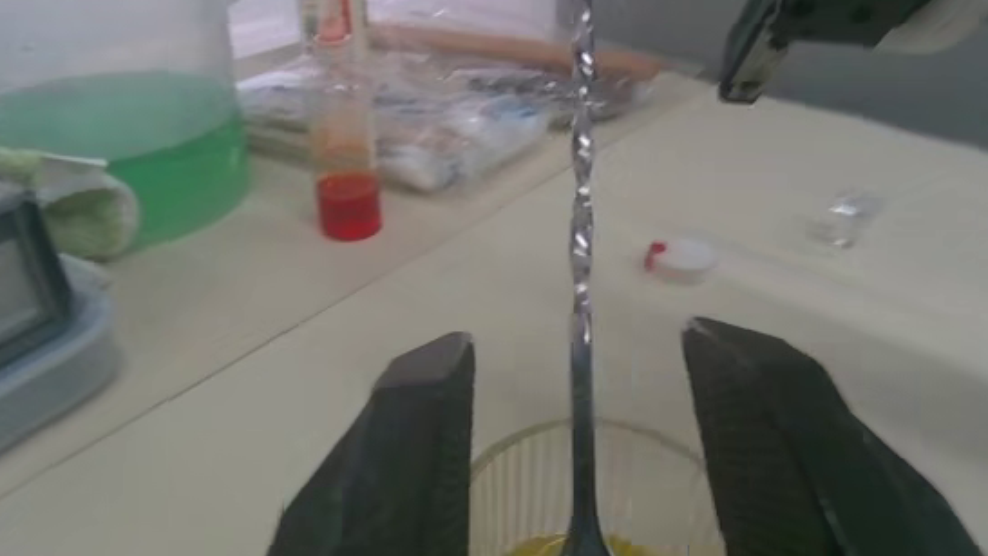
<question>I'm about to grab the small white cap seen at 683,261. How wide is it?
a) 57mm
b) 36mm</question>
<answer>b</answer>
